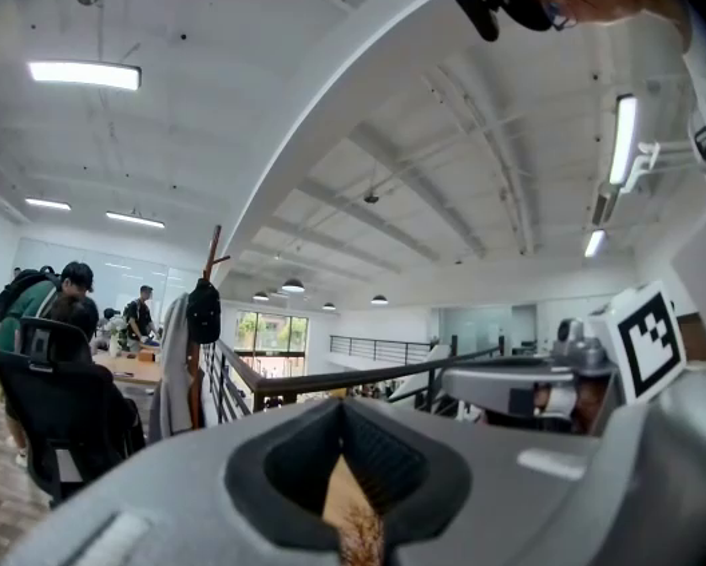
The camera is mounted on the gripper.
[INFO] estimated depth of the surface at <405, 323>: 6.2 m.
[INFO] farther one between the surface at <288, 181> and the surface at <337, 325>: The surface at <337, 325>.
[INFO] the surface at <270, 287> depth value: 6.1 m.
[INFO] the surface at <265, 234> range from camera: 4.6 m.
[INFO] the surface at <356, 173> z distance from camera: 3.0 m.
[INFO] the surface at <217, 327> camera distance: 0.8 m.
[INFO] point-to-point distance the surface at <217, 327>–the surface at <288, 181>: 1.0 m.
